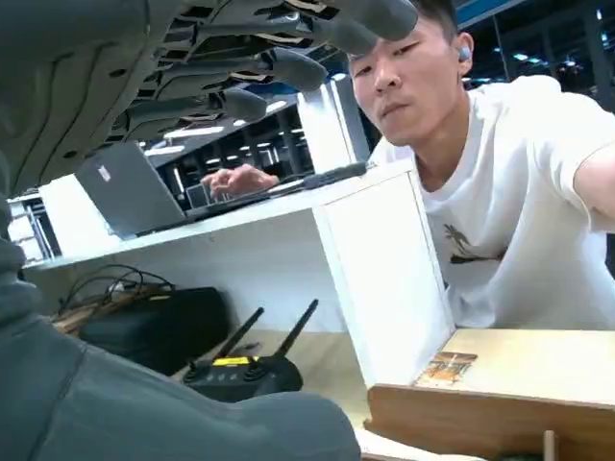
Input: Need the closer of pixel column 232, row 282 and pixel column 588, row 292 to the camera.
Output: Of pixel column 232, row 282 and pixel column 588, row 292, the lower depth value goes to pixel column 588, row 292.
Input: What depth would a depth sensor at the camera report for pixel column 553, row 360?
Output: Measured from the camera, pixel column 553, row 360 is 45.8 cm away.
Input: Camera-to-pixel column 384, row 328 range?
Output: Pixel column 384, row 328 lies at roughly 47.0 cm from the camera.
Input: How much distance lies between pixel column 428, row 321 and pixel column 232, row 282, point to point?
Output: Between pixel column 428, row 321 and pixel column 232, row 282, the distance is 39.7 cm.
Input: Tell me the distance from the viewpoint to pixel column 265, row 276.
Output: Measured from the camera, pixel column 265, row 276 is 74.7 cm away.
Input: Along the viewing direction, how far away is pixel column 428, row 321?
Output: From where the picture was taken, pixel column 428, row 321 is about 54.7 cm away.
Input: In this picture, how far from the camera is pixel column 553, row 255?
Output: Pixel column 553, row 255 is at a depth of 57.9 cm.
